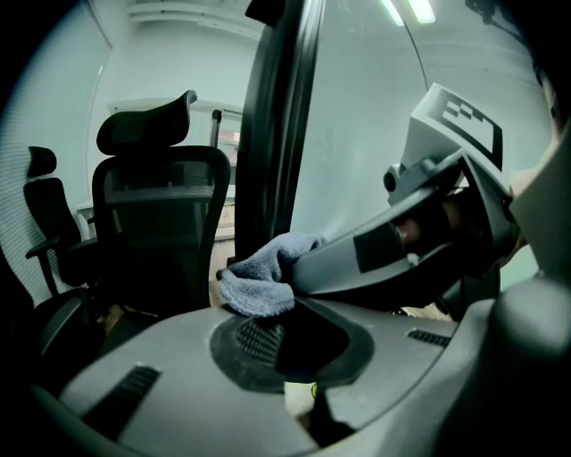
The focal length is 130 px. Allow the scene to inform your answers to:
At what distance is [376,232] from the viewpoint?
0.212 feet

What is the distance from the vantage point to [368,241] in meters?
0.067

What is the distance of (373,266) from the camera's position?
6.5cm

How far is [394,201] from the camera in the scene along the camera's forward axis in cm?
10.8

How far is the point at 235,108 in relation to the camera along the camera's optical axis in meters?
1.289

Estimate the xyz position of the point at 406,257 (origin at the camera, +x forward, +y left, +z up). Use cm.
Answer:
(5.7, -6.5, -1.6)

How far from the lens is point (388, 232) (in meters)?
0.062

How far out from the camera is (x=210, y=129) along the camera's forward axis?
133.7cm

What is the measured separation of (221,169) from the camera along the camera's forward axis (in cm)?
27.9

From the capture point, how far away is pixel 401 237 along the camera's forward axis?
0.196 feet

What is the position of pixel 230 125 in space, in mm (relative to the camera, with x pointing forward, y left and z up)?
(1446, 727, 1361)
